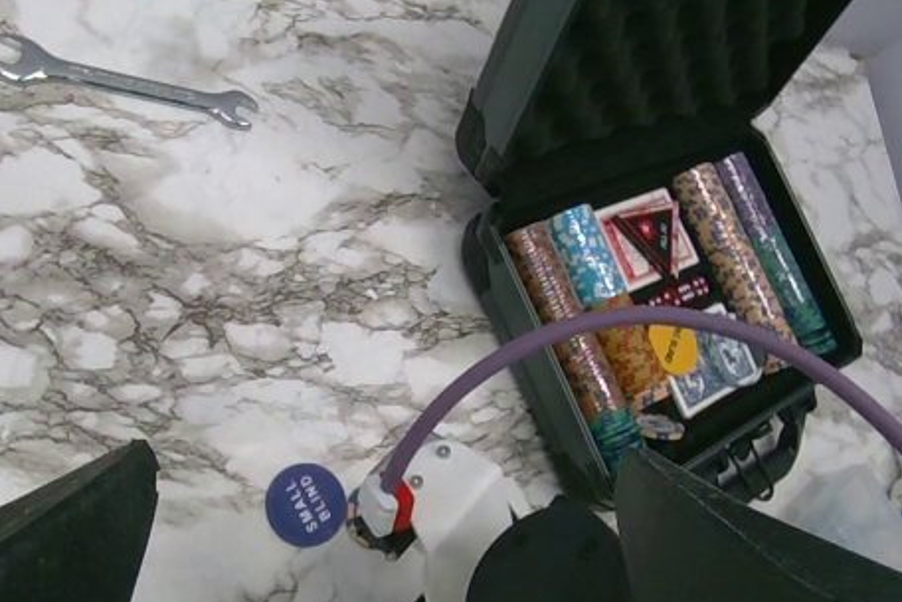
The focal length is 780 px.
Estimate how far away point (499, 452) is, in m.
0.516
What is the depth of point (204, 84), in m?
0.484
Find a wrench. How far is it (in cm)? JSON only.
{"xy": [36, 68], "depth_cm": 43.8}
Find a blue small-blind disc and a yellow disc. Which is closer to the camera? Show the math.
Blue small-blind disc: at (303, 498), depth ≈ 44.4 cm
Yellow disc: at (673, 345), depth ≈ 57.2 cm
Compare the depths: 44.4 < 57.2
Answer: blue small-blind disc
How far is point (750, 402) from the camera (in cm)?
58.3
